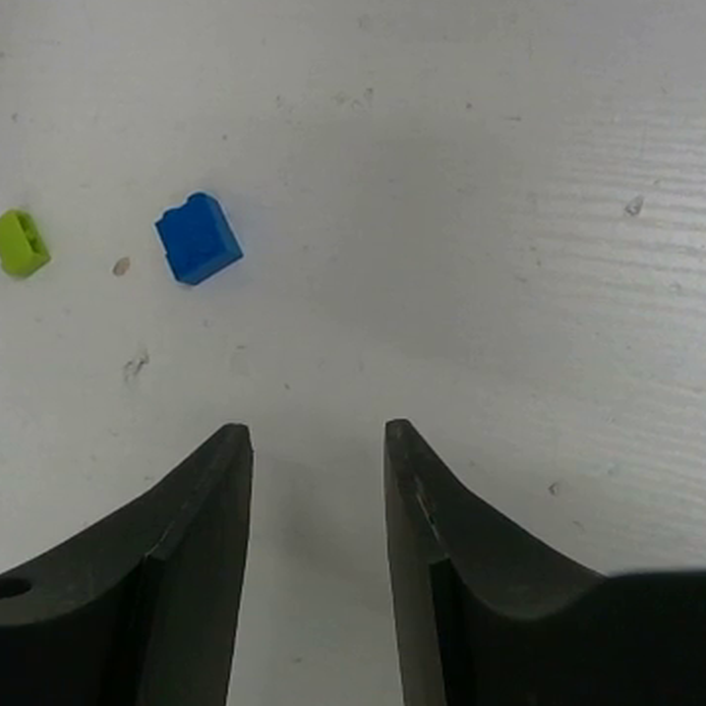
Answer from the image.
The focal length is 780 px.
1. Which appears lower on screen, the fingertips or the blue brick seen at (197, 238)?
The fingertips.
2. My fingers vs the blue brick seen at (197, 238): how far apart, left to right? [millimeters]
Left: 31mm.
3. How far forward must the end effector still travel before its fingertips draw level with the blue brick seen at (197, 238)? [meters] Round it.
0.06m.
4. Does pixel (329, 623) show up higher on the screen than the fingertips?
No.
